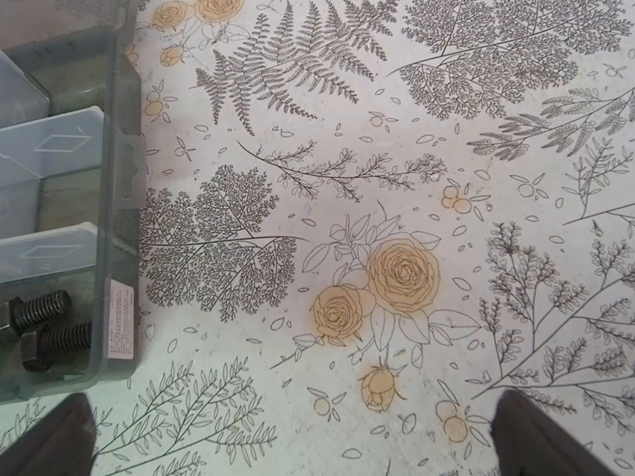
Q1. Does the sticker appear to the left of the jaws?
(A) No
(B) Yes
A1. B

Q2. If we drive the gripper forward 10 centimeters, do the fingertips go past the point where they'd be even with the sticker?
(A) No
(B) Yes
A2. B

